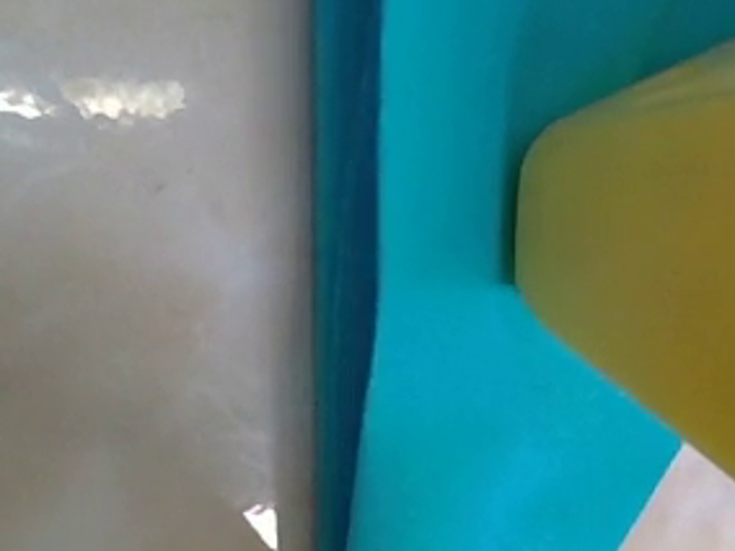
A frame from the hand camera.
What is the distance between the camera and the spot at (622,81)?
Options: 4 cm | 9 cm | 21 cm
9 cm

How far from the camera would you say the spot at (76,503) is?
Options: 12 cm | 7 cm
7 cm

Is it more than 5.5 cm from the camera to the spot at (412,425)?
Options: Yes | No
Yes

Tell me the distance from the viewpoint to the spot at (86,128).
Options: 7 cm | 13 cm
7 cm

